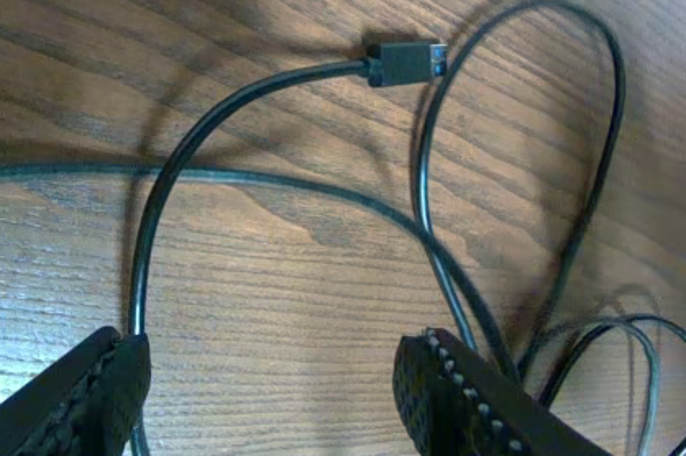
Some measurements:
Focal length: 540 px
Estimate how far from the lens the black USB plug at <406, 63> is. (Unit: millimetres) 191 mm
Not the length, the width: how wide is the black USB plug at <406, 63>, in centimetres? 1.4 cm
